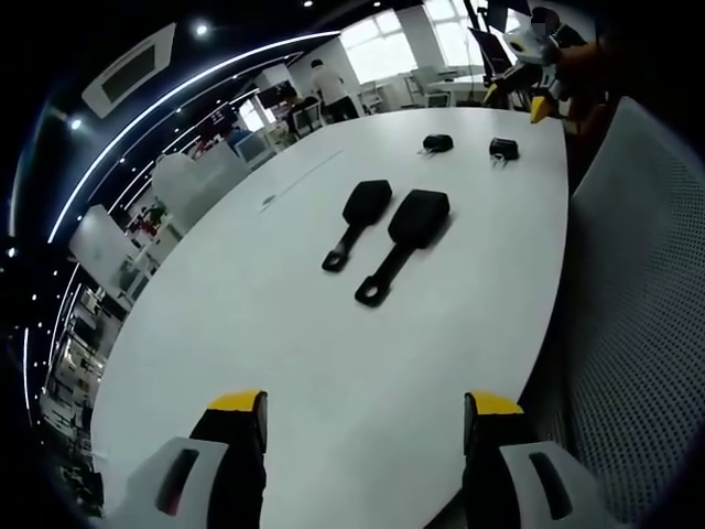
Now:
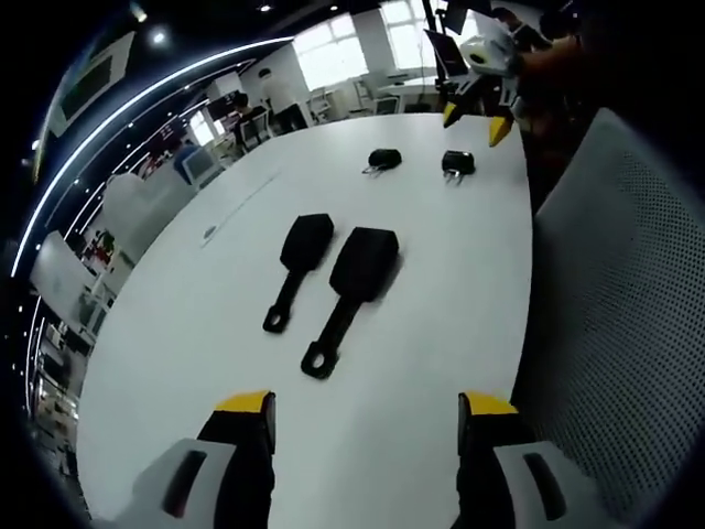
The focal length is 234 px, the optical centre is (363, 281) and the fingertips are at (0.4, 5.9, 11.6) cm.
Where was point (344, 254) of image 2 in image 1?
[401, 209]
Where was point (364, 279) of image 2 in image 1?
[418, 231]
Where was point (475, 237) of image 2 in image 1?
[516, 207]
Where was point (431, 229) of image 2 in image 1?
[478, 199]
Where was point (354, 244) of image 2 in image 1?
[410, 202]
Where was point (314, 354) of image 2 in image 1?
[368, 286]
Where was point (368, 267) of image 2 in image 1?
[423, 217]
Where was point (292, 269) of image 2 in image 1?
[352, 224]
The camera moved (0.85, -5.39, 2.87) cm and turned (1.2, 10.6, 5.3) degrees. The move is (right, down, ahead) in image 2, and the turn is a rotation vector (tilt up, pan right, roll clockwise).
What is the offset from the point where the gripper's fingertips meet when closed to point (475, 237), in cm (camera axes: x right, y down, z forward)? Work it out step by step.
Same point in image 1: (516, 207)
Lens distortion: too large to triangulate
Estimated depth: about 24.1 cm
Right of the camera: about 12.8 cm
Down from the camera: about -5.0 cm
Offset = (right, down, depth) - fingertips = (12.8, -5.0, 24.1) - (0.4, 5.9, 11.6) = (12.4, -10.9, 12.5) cm
Between the fingers? no
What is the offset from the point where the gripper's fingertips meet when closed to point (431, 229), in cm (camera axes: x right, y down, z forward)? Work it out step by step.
Same point in image 1: (478, 199)
Lens distortion: too large to triangulate
Estimated depth: about 26.5 cm
Right of the camera: about 8.1 cm
Down from the camera: about -6.2 cm
Offset = (right, down, depth) - fingertips = (8.1, -6.2, 26.5) - (0.4, 5.9, 11.6) = (7.7, -12.1, 14.9) cm
Between the fingers? no
